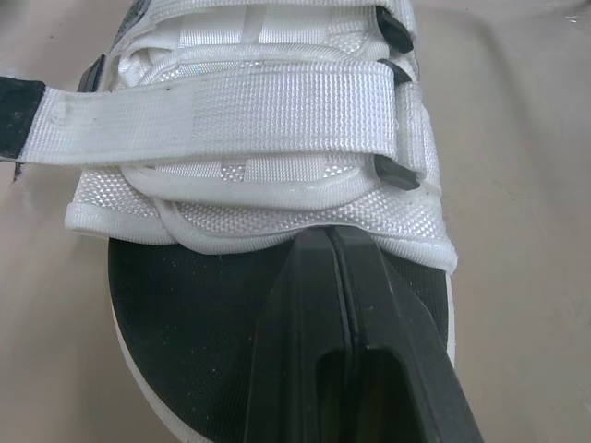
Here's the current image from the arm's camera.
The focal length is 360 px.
The length of the white fabric strap @ column 302, row 108 is what? Roughly is fine. 10 cm
